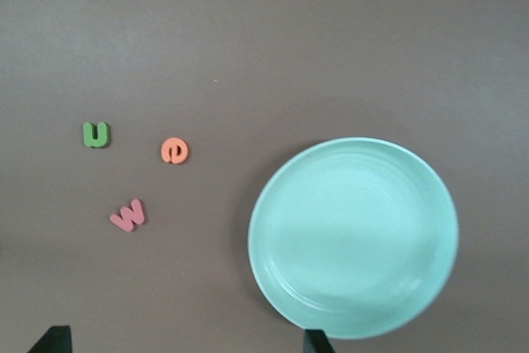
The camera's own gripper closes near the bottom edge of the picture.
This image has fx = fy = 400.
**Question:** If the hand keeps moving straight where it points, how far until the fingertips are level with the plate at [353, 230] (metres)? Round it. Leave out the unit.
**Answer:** 0.23

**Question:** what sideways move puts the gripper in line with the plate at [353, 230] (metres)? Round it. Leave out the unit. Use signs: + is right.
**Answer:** 0.15

